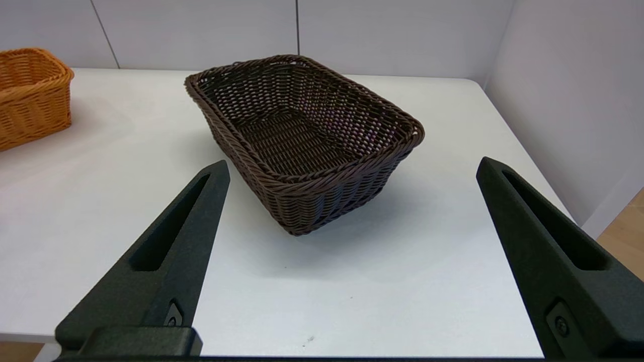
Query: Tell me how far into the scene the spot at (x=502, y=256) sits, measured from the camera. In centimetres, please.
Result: 31.7 cm
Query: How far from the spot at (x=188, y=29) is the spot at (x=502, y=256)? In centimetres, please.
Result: 65.3 cm
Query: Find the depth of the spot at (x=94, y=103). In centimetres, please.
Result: 57.2 cm
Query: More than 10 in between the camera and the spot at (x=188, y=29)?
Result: yes
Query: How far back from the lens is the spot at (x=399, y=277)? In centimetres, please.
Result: 29.9 cm
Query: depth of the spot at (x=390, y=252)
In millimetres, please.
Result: 320 mm
